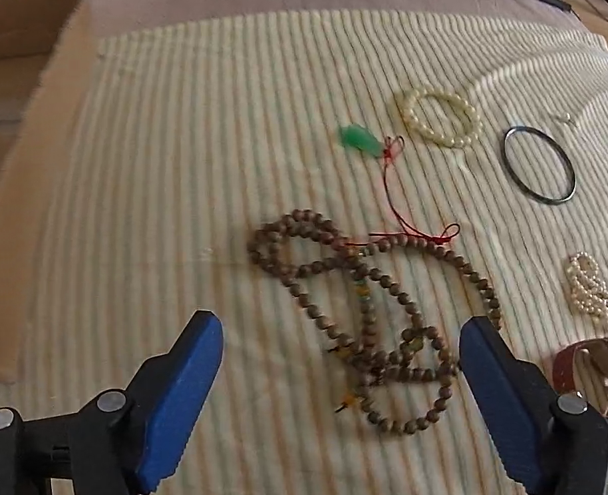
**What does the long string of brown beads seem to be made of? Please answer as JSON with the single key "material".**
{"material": "wood"}

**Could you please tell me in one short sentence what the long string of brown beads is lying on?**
The long string of brown beads is lying on a striped cloth.

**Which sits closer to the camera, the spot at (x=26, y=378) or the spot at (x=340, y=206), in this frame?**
The spot at (x=26, y=378)

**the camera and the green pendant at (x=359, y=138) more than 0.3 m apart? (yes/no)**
No

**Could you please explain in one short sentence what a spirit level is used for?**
A spirit level is used to check whether a surface is perfectly horizontal or vertical.

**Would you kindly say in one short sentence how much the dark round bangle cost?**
I'm afraid the photo can't tell me how much the bangle cost.

